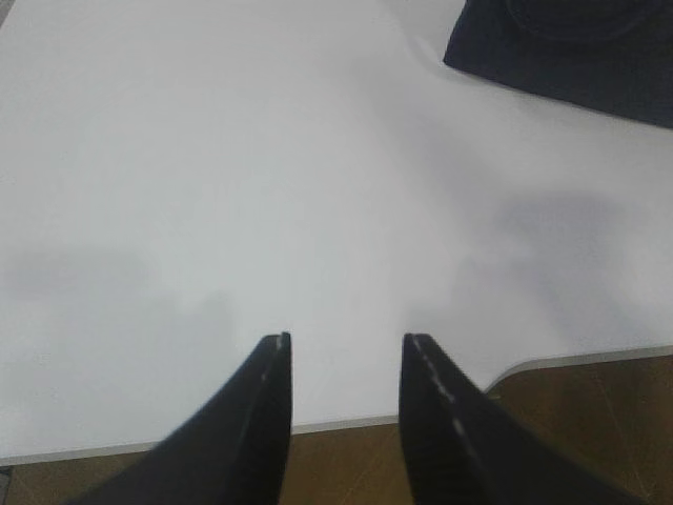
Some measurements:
Compared with the spot at (176, 196), is the spot at (595, 282) closer to the camera? -> Yes.
How far does the spot near (569, 52) lie from the point of view of this shot? I need it in m. Tell me briefly. -> Somewhere near 0.423 metres.
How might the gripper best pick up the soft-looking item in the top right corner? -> Pinch it by a loose edge or fold and lift it gently.
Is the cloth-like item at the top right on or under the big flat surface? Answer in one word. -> On
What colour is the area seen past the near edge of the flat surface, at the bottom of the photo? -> Dark brown
